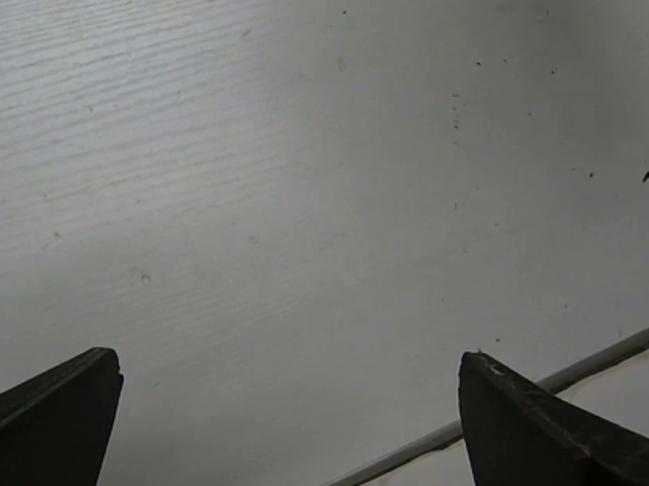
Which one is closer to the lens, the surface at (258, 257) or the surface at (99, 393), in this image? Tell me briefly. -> Should be the surface at (99, 393).
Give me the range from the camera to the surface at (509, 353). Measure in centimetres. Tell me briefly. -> It's 34.7 cm away.
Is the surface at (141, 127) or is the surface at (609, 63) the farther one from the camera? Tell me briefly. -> The surface at (609, 63) is further away.
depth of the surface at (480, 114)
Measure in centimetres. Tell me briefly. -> 33.9 cm or so.
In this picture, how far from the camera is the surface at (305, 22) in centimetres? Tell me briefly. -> That's 30.5 cm.
